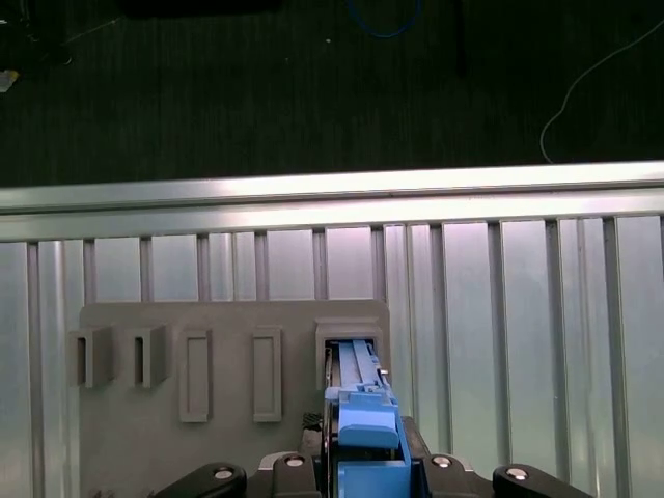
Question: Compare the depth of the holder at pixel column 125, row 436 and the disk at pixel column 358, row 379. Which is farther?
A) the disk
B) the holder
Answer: B) the holder

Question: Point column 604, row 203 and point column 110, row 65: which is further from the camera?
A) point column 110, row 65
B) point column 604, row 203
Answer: A) point column 110, row 65

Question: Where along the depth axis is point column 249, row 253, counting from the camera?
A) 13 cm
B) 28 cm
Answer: B) 28 cm

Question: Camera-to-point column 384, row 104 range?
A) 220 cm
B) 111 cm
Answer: B) 111 cm

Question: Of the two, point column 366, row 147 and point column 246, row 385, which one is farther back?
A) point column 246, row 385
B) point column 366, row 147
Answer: B) point column 366, row 147

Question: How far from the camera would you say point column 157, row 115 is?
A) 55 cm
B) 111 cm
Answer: B) 111 cm

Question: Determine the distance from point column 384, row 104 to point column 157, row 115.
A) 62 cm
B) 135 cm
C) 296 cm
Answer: A) 62 cm

